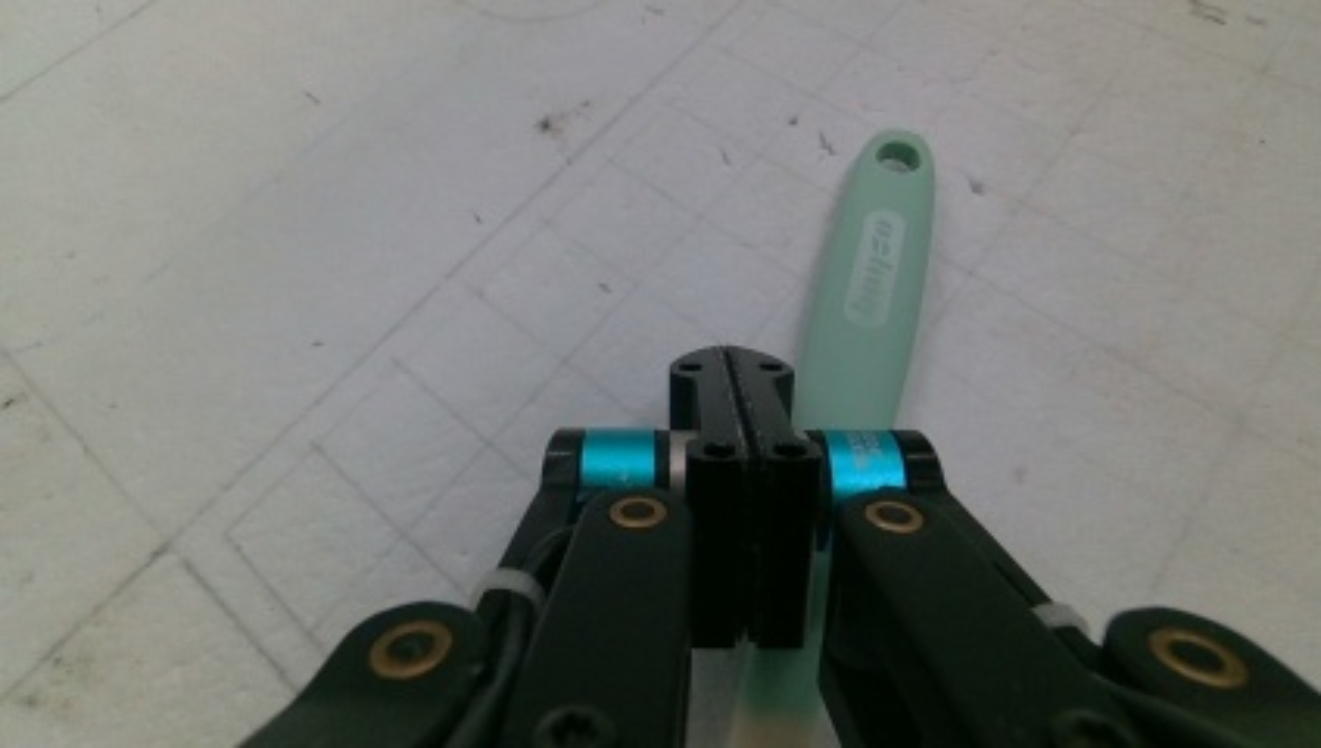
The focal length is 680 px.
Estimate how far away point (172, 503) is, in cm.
11.4
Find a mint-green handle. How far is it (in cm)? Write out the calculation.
Location: (855, 353)
Endpoints: (819, 271), (919, 295)
Size in the image = sqrt((919 - 819)^2 + (295 - 271)^2) = 103 px
Real size: about 1.8 cm
Depth = focal length * real size / size in the image = 680 * 1.8 / 103 = 11.9 cm
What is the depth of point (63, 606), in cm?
10.8
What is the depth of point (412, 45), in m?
0.160
